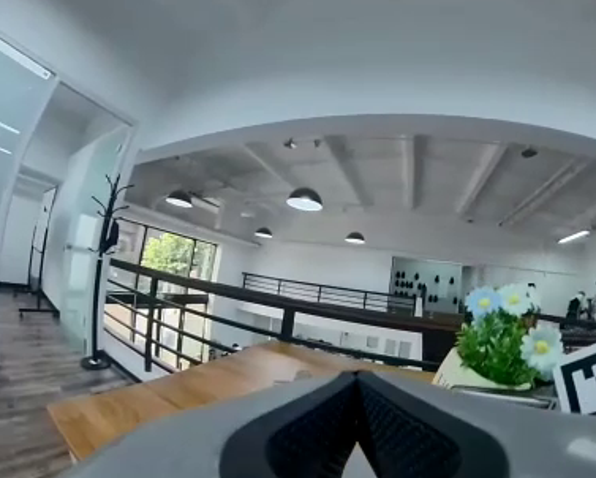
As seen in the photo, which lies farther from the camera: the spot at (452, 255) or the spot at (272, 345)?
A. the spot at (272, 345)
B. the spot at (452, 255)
B.
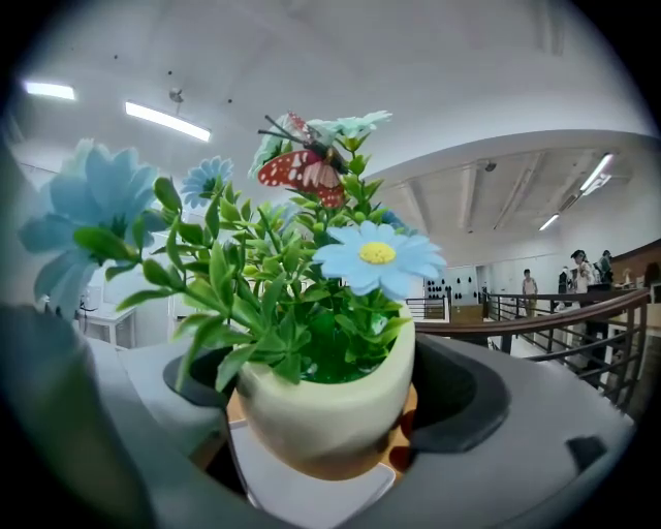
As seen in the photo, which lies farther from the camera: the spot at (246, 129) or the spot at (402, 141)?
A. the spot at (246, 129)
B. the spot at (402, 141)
A.
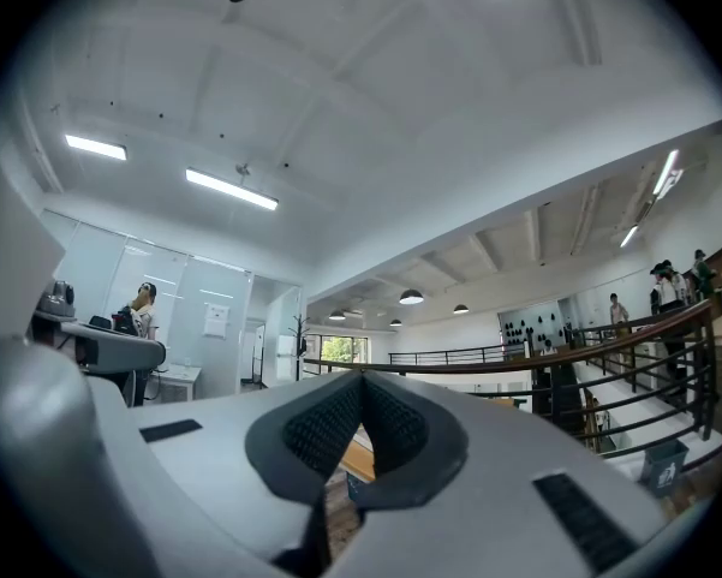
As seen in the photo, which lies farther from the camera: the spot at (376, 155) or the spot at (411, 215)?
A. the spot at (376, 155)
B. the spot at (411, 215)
A.
